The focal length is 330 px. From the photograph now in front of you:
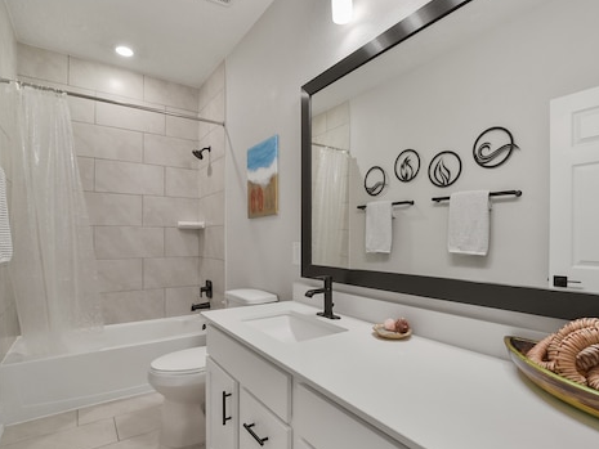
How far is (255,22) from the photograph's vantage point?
2.34 meters

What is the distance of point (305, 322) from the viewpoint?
4.93 feet

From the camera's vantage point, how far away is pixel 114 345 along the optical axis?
262cm

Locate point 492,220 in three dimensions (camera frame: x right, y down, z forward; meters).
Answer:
(0.58, -0.01, 1.00)

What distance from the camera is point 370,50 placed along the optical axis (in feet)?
4.64

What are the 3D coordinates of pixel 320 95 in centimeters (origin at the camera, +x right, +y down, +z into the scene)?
(10, -66, 170)

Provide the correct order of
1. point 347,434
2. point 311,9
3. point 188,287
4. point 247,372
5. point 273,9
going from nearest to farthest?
point 347,434, point 247,372, point 311,9, point 273,9, point 188,287

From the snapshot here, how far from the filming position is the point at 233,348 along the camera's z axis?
3.96ft

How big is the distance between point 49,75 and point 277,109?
2047 millimetres

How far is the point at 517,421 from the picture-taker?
1.99ft

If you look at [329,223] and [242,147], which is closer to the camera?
[329,223]

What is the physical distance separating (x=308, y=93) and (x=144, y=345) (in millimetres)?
2087

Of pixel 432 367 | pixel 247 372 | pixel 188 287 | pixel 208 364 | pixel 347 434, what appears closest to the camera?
pixel 347 434

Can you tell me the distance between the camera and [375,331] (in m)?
1.16

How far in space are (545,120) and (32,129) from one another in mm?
2776

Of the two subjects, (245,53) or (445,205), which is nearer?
(445,205)

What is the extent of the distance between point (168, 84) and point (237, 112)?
3.70ft

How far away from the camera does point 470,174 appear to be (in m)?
1.06

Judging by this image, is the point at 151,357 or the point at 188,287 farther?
the point at 188,287

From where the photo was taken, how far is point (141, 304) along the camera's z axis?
2966 millimetres

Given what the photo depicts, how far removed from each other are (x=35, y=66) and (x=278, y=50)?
6.76 ft

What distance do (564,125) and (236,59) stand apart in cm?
235

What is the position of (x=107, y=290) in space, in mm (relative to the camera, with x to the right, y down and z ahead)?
(-1689, 580, 2832)
